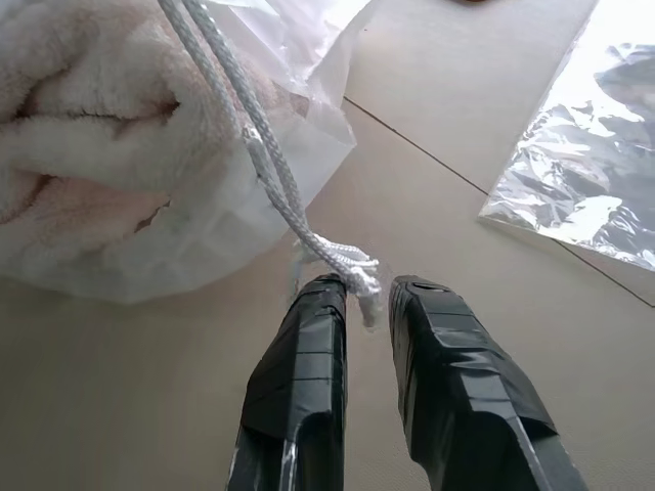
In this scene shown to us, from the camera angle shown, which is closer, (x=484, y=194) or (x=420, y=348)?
(x=420, y=348)

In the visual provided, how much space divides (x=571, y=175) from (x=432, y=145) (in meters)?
0.07

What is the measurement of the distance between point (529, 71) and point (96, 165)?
245mm

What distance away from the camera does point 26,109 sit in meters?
0.11

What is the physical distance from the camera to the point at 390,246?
0.571ft

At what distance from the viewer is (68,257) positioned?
13.8 cm

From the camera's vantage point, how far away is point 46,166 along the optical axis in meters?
0.12

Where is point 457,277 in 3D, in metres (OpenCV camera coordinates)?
(0.059, 0.012, 0.164)

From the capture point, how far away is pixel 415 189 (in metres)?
0.19

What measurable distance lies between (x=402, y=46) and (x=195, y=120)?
0.681 feet

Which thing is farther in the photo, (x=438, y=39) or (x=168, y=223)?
(x=438, y=39)

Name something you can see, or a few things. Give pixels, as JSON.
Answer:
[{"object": "white braided cord", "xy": [252, 133]}]

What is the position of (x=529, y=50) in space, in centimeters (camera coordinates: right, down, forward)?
(13.7, -12.5, 25.1)

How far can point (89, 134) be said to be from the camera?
108 mm

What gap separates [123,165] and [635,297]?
0.19 metres

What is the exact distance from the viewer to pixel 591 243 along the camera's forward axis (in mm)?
169

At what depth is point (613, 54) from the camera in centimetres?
22.9
